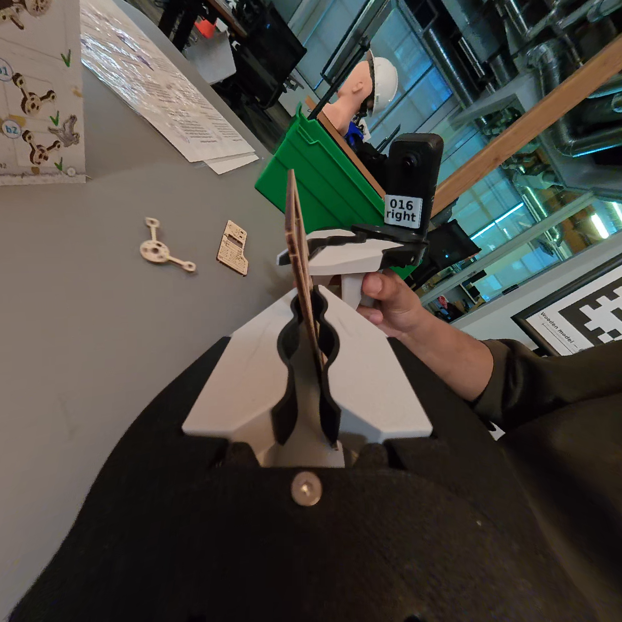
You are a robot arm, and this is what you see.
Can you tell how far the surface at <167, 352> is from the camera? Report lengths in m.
~0.142 meters
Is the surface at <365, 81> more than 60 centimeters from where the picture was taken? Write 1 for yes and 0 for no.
1
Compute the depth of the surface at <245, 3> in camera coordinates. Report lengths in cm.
~243.1 centimeters
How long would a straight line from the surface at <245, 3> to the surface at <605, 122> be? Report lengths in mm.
~3781 millimeters
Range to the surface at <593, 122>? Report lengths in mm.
~2690 millimeters
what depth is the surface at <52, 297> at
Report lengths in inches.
~4.7 inches
